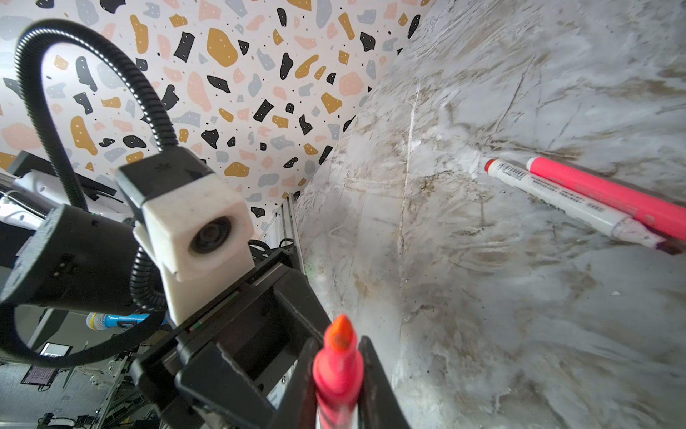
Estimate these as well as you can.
Query: Determine whether the white pen at pixel (556, 200) is positioned to the right of the gripper in the frame.
Result: Yep
Query: Report the distance the white pen at pixel (556, 200) lies ahead of the fingertips along the gripper's heading. Use m.
Result: About 0.099m
Query: how much up/down does the arm need to go, in the tool frame, to face the white pen at pixel (556, 200) straight on
Use m.
Result: 0.015m up
